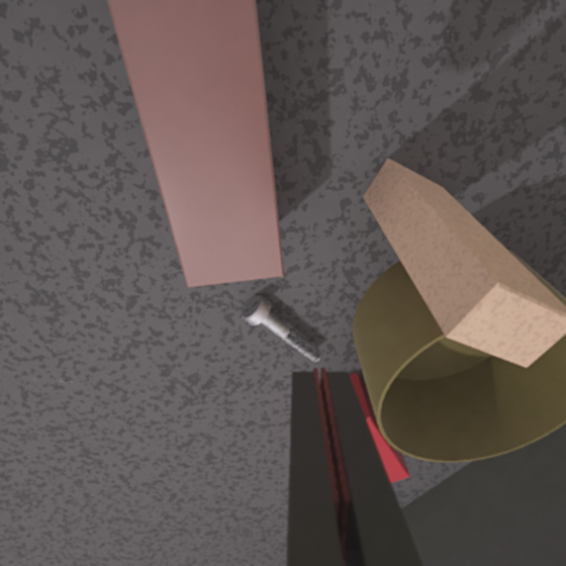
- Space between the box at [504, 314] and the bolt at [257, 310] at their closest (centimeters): 6.9
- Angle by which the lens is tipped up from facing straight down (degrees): 36
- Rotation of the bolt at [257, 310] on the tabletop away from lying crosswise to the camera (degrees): 48
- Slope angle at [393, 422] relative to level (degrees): 89
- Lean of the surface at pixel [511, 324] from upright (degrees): 90
